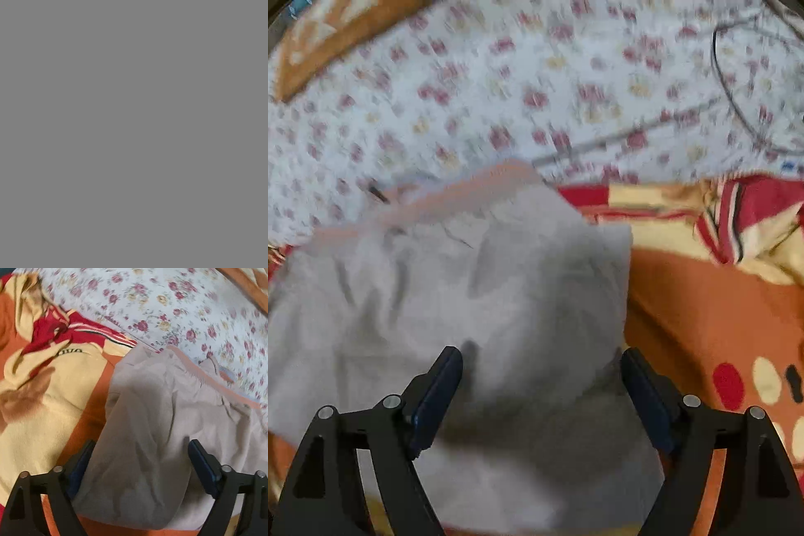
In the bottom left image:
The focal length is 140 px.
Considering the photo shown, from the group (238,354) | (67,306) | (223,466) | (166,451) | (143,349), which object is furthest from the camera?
(238,354)

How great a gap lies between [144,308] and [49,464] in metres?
0.31

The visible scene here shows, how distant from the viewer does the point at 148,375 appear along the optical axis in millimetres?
159

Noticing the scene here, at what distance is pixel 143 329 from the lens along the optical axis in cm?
26.4

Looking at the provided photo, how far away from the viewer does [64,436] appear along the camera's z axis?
0.12 m

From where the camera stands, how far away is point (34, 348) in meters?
0.18

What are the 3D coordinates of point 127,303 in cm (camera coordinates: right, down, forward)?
(-1.8, -21.3, 23.7)

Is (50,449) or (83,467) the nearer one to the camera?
(83,467)

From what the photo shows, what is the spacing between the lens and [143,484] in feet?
0.27

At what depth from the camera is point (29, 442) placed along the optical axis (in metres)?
0.10

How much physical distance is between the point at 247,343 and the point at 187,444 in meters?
0.38

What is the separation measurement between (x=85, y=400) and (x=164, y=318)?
0.23m

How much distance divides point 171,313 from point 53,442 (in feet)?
1.02

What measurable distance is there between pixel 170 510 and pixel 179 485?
0.072ft

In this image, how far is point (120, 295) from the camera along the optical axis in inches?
9.01

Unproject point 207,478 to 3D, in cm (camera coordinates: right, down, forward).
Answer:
(4.5, 4.8, 6.5)

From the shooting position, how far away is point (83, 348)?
208mm

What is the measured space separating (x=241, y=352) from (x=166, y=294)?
0.811 feet

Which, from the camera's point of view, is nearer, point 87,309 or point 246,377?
point 87,309

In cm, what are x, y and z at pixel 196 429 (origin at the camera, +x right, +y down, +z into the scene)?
(6.2, 2.7, 12.2)

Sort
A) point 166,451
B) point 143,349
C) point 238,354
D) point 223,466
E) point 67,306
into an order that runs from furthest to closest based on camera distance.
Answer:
point 238,354 > point 67,306 > point 143,349 > point 166,451 > point 223,466

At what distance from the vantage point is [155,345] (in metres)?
0.28

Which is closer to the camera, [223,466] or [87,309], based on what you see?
[223,466]
